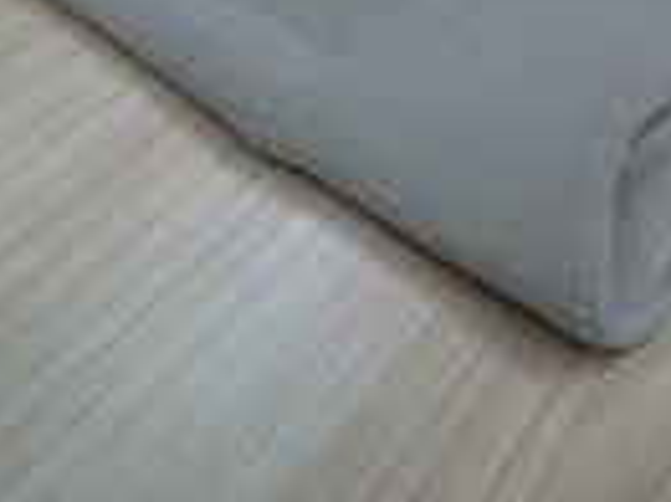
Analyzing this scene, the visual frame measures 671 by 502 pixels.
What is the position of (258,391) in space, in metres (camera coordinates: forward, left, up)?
(0.140, 0.009, -0.017)

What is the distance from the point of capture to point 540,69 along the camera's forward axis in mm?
174

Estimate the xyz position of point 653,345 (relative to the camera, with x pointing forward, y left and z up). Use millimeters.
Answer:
(148, -42, -12)

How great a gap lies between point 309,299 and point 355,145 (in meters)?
0.026

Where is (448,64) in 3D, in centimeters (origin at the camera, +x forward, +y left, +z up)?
(17.5, -1.8, 3.0)

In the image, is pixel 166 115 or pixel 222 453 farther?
pixel 166 115

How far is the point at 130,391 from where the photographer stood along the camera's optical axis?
13.9 cm

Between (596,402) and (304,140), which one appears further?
(304,140)

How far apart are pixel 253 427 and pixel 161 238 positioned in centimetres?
3.2

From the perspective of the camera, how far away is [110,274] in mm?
150

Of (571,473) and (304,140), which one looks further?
(304,140)

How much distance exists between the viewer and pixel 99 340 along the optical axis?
0.470 feet

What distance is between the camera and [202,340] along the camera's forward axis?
14.4cm

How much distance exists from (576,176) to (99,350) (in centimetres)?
6.9

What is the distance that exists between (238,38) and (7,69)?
3.6 cm

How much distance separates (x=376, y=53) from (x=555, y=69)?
29mm

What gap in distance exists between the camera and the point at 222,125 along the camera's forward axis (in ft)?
0.551

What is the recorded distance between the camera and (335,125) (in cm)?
16.5

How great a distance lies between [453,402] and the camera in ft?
0.463

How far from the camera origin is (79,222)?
15.5 cm

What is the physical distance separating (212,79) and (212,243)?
1.20 inches
